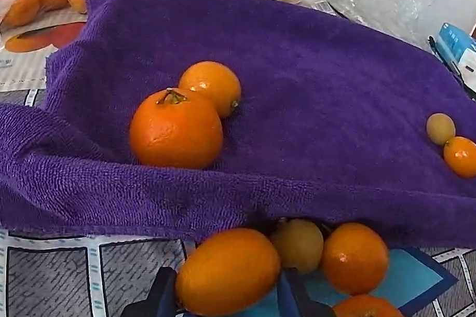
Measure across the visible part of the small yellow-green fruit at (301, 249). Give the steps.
True size ≈ 2.3 cm
Edges: (288, 220), (312, 271)
Size in the image = sqrt((312 - 288)^2 + (271 - 220)^2) = 56 px
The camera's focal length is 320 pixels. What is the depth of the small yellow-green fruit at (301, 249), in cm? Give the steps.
Depth = focal length * true size / size in the image = 320 * 2.3 / 56 = 13.1 cm
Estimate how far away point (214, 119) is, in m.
0.139
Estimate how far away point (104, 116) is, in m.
0.152
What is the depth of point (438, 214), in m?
0.139
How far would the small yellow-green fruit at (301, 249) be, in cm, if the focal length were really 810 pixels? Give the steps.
Depth = focal length * true size / size in the image = 810 * 2.3 / 56 = 33.3 cm
